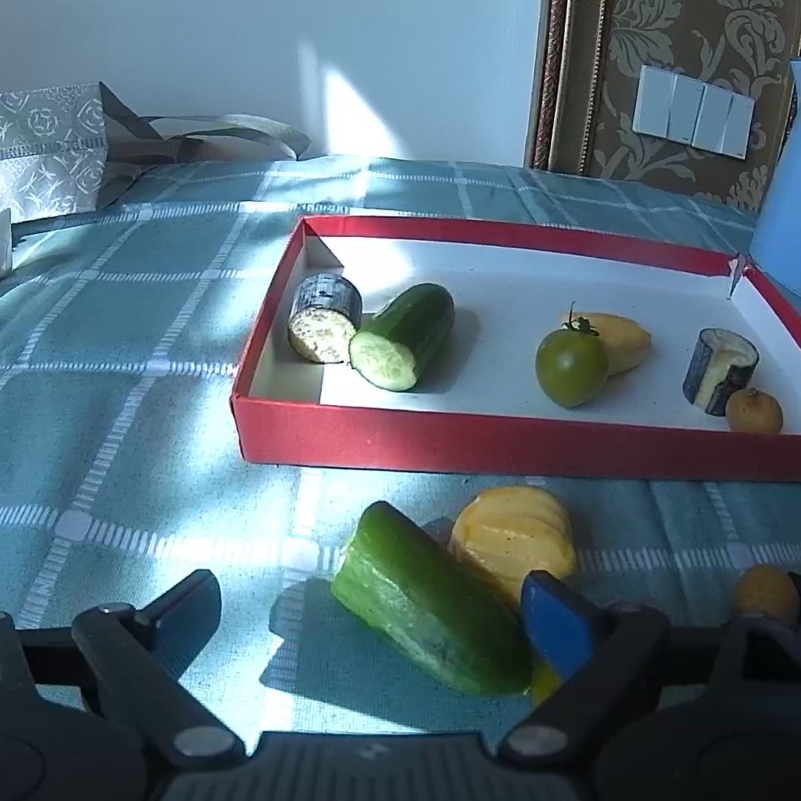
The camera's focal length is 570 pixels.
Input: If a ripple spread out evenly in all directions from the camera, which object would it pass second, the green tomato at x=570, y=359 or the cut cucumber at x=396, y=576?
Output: The green tomato.
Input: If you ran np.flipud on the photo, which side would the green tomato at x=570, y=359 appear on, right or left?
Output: Right.
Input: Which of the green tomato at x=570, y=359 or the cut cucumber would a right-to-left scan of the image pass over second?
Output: The cut cucumber.
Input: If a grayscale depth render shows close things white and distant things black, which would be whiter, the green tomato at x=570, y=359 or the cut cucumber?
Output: The cut cucumber.
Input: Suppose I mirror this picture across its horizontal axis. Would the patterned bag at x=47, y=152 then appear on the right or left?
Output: Left.
